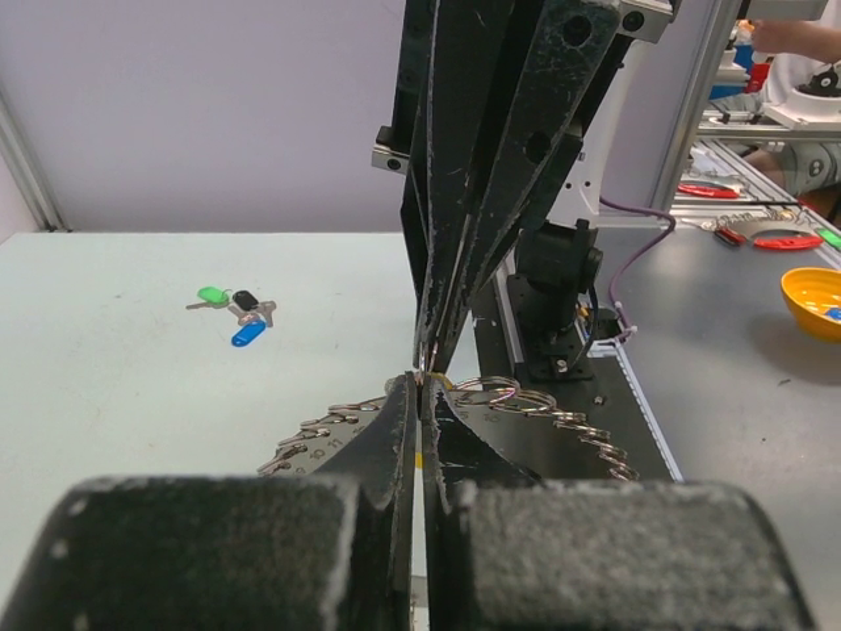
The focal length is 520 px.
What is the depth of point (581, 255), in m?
0.52
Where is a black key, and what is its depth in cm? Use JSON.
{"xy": [243, 299], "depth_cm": 66.8}
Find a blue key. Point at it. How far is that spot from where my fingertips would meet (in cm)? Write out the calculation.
Where the fingertips would meet: at (418, 380), depth ≈ 14.9 cm
Blue key: at (252, 329), depth ≈ 62.2 cm
Ahead = object depth − fingertip depth = 62.2 − 14.9 = 47.3 cm
Right of the fingertips ≈ -20.7 cm
Down from the fingertips ≈ -0.6 cm
Distance = √(ahead² + right² + down²) = √(47.3² + (-20.7)² + (-0.6)²) = 51.6 cm
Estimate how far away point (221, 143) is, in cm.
79.6
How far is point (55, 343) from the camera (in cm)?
59.6
